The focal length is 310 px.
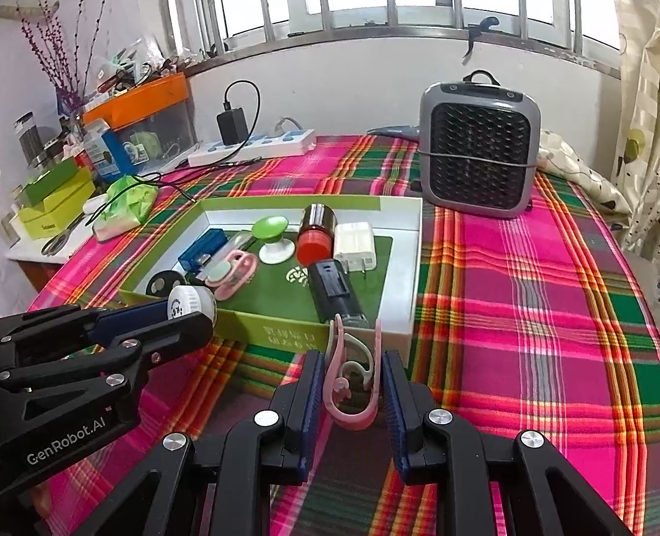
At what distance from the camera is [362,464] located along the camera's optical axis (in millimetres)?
134

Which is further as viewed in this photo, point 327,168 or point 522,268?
point 327,168

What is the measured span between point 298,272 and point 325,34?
1.872 ft

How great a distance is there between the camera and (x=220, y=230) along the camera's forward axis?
29.0 cm

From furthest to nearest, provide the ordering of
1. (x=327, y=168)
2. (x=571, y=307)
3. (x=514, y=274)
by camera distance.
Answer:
(x=327, y=168), (x=514, y=274), (x=571, y=307)

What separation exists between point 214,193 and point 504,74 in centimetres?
59.9

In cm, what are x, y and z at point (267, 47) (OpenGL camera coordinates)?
(-15.0, 50.6, -55.7)

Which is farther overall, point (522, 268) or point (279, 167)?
point (279, 167)

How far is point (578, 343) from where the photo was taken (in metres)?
0.156

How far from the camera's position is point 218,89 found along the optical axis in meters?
0.645

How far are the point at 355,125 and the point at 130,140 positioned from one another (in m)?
0.550

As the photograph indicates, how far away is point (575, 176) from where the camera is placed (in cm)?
33.1

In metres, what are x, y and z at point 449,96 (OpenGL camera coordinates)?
(0.102, 0.153, -0.224)

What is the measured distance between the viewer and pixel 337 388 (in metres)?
0.111

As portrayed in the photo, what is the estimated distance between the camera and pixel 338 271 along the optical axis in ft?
0.714

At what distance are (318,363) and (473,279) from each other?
16.2 centimetres

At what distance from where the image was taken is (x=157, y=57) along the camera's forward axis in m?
0.534
